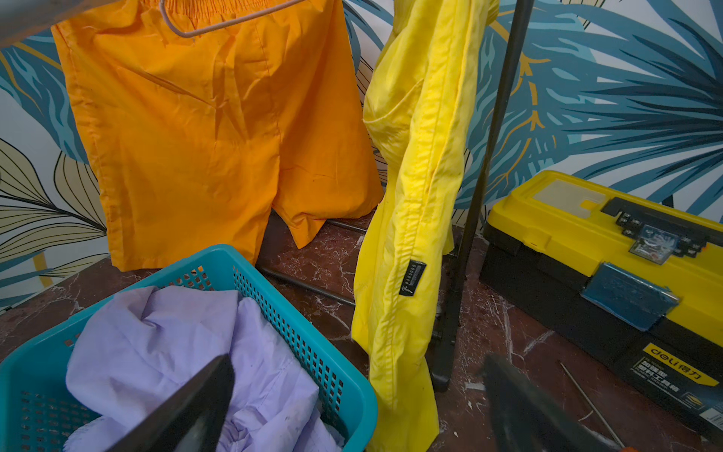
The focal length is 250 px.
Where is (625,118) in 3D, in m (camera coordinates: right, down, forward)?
(0.457, -0.164, 0.428)

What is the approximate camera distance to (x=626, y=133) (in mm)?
435

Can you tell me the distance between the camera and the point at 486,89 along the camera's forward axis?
19.93 inches

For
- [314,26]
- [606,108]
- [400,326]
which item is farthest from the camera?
[606,108]

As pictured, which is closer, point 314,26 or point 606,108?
point 314,26

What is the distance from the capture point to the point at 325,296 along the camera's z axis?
46.8 cm

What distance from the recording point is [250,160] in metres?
0.504

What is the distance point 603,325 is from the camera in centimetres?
33.7

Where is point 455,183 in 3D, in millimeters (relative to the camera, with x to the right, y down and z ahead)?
(60, -22, 150)

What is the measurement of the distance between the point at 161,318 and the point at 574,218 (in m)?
0.546

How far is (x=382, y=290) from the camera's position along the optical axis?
0.181 metres

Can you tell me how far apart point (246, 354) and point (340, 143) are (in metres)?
0.396

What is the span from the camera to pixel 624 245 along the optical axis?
0.973ft

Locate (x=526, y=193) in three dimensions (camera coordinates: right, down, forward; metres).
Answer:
(0.265, -0.042, 0.393)

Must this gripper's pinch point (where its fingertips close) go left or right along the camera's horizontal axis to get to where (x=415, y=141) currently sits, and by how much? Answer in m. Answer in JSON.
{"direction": "right", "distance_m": 0.033}

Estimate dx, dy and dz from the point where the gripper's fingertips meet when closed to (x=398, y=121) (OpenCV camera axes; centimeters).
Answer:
(3.5, -12.7, 10.9)

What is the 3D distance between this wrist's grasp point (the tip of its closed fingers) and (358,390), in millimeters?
184

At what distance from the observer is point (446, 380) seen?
0.334 meters

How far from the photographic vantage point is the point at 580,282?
0.334 meters

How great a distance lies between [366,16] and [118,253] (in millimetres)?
671

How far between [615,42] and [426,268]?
518mm

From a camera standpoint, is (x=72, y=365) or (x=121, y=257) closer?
(x=72, y=365)

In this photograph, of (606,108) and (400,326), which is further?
(606,108)

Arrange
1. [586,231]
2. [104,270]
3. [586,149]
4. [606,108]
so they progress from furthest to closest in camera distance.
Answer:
[104,270] > [586,149] > [606,108] > [586,231]

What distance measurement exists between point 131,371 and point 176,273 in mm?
132

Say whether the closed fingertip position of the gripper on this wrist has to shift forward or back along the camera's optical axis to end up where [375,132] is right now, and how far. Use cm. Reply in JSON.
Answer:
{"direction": "forward", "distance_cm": 13.8}

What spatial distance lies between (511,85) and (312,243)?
448mm
